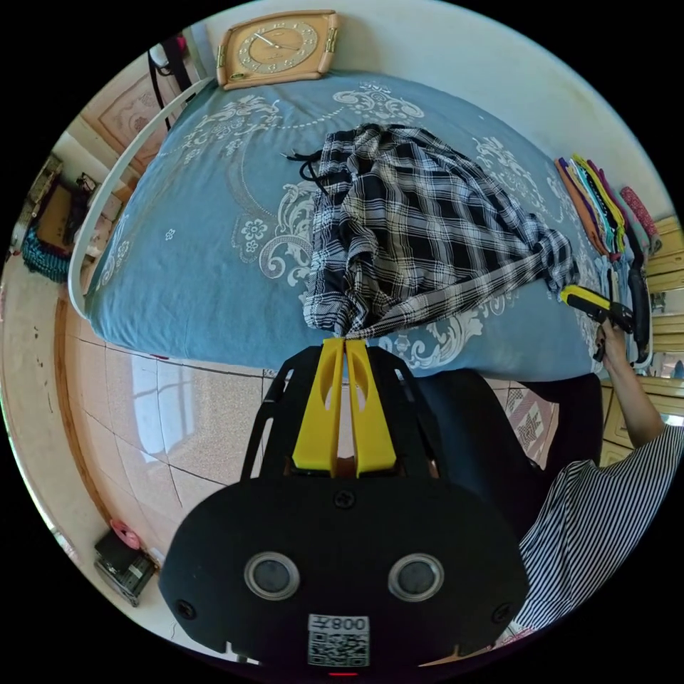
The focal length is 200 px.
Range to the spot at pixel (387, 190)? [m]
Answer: Roughly 0.237 metres from the viewpoint.
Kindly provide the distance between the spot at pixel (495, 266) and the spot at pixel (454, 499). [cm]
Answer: It comes to 35.3 centimetres.
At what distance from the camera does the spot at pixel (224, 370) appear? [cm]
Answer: I'd estimate 78.8 centimetres.
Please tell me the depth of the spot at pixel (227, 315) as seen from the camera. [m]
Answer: The depth is 0.242 metres.
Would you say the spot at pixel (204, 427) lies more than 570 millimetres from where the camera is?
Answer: yes
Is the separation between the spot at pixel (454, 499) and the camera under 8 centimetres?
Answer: yes
